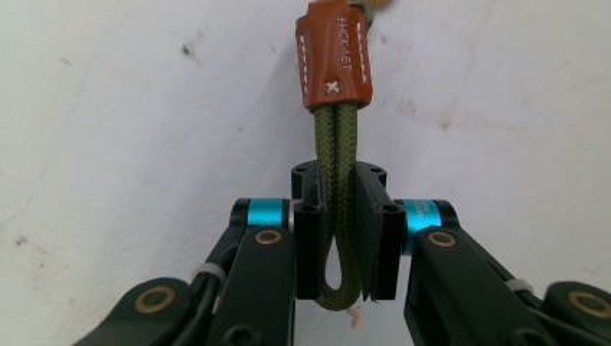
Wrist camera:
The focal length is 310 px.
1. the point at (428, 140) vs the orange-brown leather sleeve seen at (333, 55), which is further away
The point at (428, 140).
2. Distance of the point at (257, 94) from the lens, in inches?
5.4 in.
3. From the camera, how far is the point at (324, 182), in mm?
84 mm.
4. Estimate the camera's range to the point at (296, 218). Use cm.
7.4 cm.
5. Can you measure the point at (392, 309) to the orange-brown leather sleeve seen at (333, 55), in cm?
10.3 cm.
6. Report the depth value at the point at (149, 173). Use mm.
137 mm.
